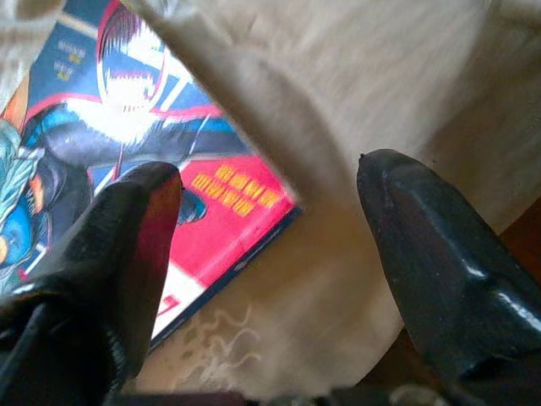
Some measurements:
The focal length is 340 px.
Question: Can you tell how far point (263, 301) is from the camera?
Answer: Around 14.2 centimeters.

Question: Can you tell how far point (343, 372) is from the camera?
Answer: Around 14.2 centimeters.

Question: Can you tell how far point (104, 255) is from the camera?
Answer: Around 5.7 centimeters.

